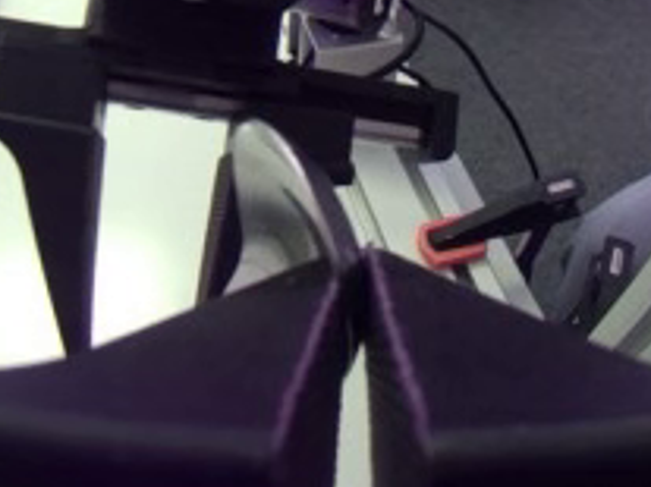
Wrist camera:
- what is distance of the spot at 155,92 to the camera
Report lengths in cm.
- About 17.8 centimeters.
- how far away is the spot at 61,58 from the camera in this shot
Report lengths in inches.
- About 6.5 inches.
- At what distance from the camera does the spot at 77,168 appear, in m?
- About 0.168 meters.
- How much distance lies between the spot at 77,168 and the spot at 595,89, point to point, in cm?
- About 163.2 centimeters.
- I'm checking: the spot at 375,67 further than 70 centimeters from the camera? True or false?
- False.
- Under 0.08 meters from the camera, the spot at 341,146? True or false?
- False.
